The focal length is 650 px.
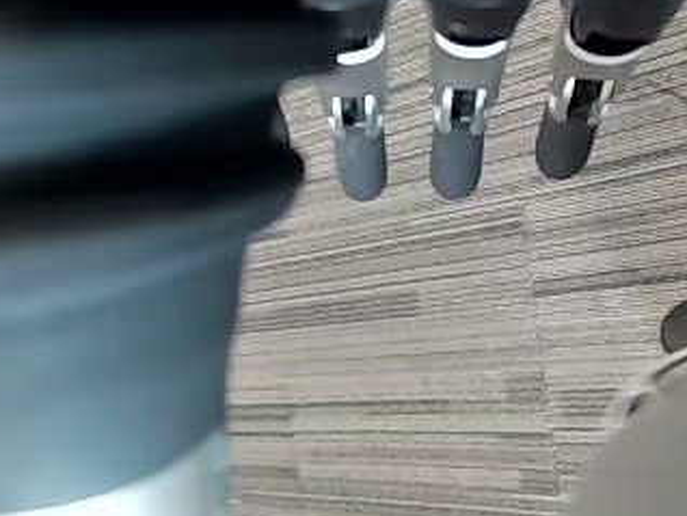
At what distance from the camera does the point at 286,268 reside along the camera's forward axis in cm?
78.8

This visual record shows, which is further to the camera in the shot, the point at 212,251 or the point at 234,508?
the point at 234,508

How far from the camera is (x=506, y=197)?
63.9 centimetres

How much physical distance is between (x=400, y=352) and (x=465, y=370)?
76mm

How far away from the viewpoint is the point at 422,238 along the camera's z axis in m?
0.69

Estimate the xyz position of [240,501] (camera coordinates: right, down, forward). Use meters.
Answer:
(-0.133, 0.318, 0.842)

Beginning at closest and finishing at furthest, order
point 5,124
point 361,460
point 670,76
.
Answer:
point 5,124 → point 670,76 → point 361,460

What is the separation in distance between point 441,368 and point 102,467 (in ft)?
2.09

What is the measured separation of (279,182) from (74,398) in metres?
0.03

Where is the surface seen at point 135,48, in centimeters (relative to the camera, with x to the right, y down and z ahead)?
(-1.6, -1.6, 5.1)

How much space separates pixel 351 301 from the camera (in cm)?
74.0

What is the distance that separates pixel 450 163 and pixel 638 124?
45.1 cm

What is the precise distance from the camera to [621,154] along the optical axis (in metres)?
0.58

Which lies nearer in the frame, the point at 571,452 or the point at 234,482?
the point at 571,452

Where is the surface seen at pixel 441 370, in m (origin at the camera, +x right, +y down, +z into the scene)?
(0.104, 0.119, 0.683)

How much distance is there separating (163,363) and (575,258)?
1.932 feet

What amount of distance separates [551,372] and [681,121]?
0.828ft

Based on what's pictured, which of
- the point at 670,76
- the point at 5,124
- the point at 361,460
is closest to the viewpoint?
the point at 5,124

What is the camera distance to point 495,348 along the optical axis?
650 millimetres

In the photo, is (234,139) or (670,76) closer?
(234,139)

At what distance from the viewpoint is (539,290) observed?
62.5cm

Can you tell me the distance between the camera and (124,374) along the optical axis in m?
0.06

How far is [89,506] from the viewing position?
6.8 cm
